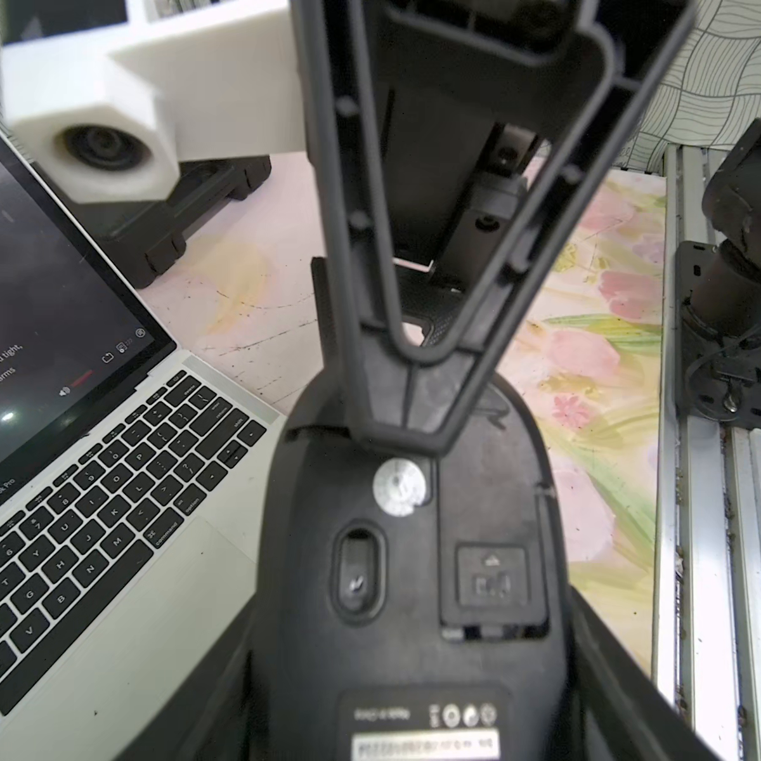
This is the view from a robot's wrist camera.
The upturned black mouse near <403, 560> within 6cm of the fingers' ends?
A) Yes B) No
A)
